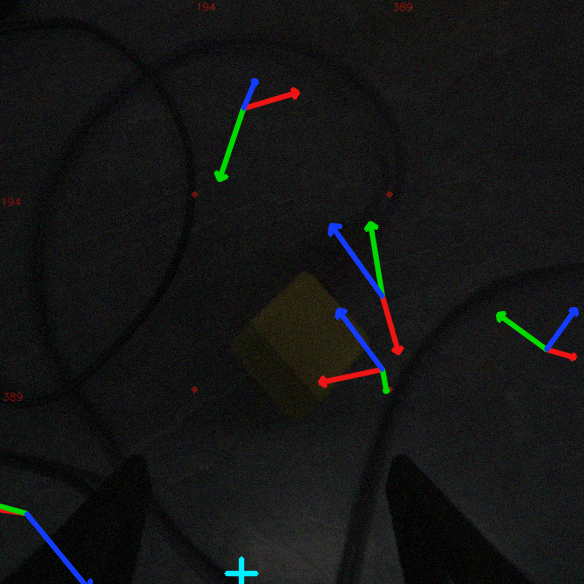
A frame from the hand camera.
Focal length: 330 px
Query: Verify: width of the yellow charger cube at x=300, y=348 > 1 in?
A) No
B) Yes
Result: B
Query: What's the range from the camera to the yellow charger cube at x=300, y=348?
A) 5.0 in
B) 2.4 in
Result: A
